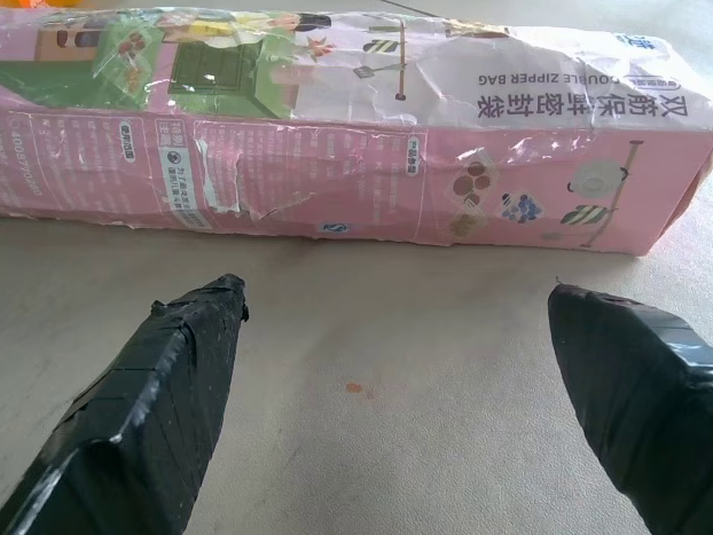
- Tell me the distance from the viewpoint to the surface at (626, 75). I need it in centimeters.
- 13.3 centimeters
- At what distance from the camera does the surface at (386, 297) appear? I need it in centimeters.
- 15.0 centimeters
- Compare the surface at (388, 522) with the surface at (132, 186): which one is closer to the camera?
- the surface at (388, 522)
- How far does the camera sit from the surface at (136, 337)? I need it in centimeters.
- 6.8 centimeters
